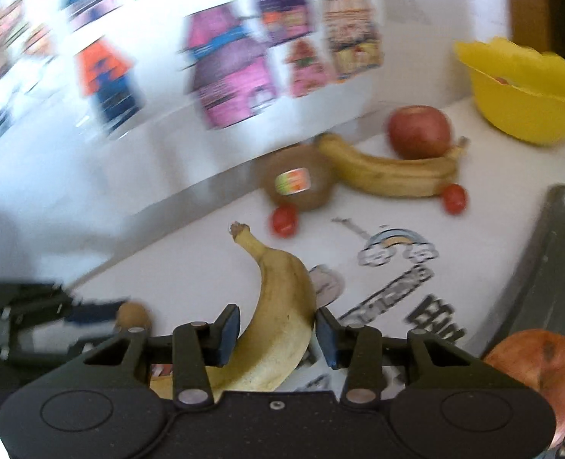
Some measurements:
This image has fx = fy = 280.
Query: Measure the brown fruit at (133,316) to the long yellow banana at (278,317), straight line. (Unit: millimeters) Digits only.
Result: 129
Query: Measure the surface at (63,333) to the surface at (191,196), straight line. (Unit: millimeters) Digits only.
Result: 196
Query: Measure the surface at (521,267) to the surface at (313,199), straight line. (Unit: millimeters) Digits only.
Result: 188
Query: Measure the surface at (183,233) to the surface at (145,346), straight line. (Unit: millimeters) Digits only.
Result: 211
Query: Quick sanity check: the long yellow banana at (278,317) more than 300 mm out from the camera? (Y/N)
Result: N
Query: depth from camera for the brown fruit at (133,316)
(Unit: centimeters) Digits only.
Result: 18
